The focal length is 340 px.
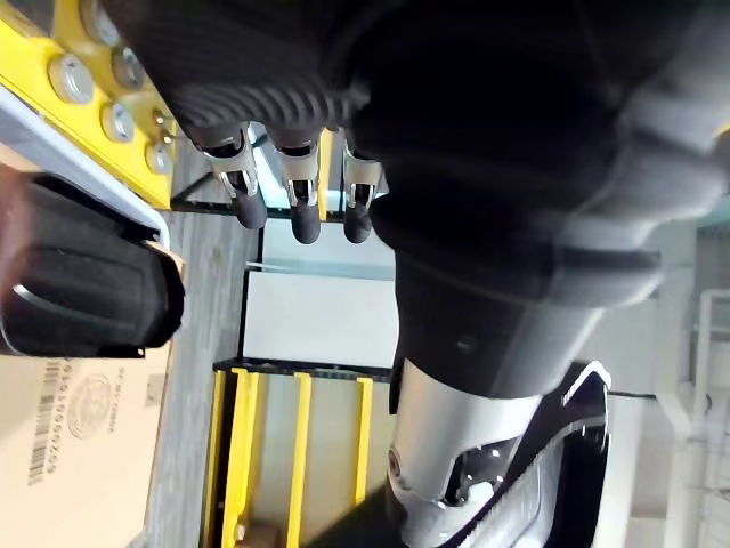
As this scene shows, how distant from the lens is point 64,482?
308 mm

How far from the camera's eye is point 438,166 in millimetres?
63

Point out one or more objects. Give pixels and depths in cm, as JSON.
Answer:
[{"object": "cardboard sheet", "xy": [80, 458], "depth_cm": 32.6}]

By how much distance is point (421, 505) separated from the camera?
0.117 meters

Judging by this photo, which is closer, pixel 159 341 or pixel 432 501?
pixel 432 501

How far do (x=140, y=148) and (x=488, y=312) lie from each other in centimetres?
110.8

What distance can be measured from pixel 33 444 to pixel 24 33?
700 millimetres

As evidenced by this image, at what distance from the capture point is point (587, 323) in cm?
7.6

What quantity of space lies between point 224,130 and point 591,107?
0.321 ft

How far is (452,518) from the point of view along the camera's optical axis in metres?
0.119

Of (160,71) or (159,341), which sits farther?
(159,341)

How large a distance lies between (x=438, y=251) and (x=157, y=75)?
0.074m

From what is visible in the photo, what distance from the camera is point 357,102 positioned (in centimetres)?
7.4

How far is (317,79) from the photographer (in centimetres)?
7.4

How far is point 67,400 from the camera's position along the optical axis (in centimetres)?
30.6

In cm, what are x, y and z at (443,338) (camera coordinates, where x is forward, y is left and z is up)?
(8.5, -1.7, -1.3)

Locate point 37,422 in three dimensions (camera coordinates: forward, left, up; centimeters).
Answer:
(27.5, 27.0, -11.1)

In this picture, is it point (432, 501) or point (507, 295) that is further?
point (432, 501)
